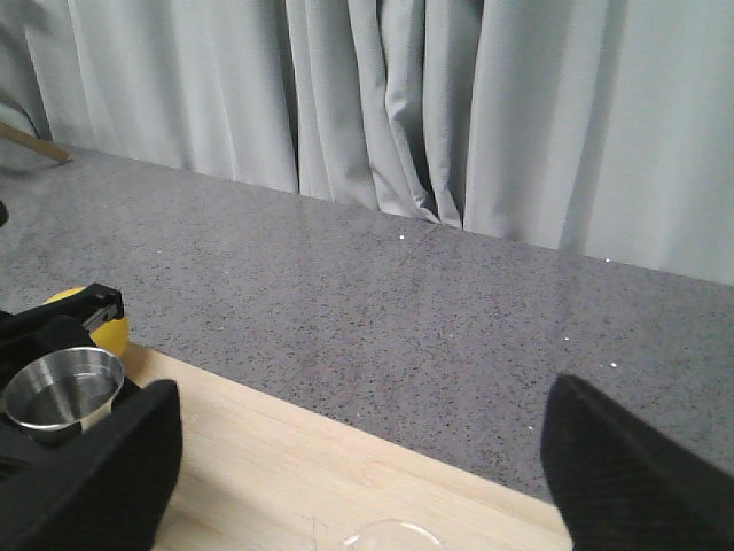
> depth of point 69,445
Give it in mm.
86 mm
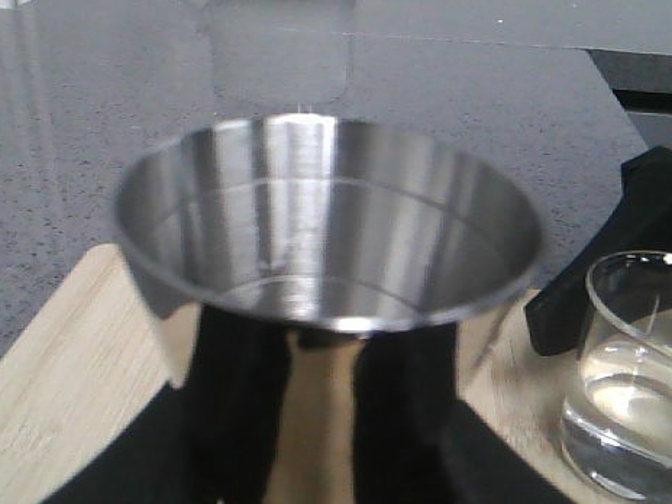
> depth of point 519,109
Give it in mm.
559 mm
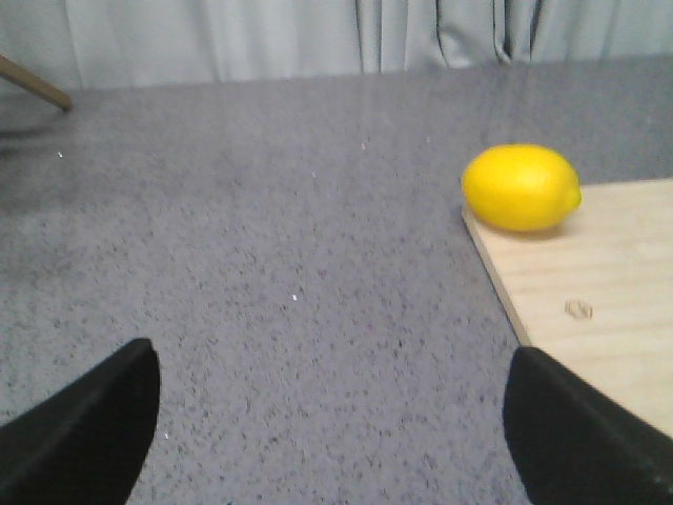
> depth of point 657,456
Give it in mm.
71 mm
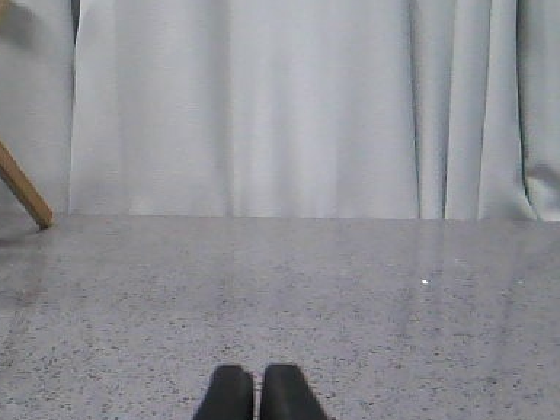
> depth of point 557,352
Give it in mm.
439 mm
